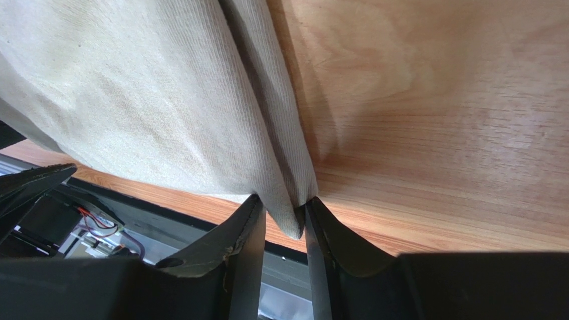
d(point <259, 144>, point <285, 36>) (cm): 4.0
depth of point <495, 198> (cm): 10.0
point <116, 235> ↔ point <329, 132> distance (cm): 52.3
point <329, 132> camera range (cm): 10.8
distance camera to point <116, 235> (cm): 52.3
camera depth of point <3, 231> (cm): 21.2
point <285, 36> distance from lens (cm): 8.3
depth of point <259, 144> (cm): 11.2
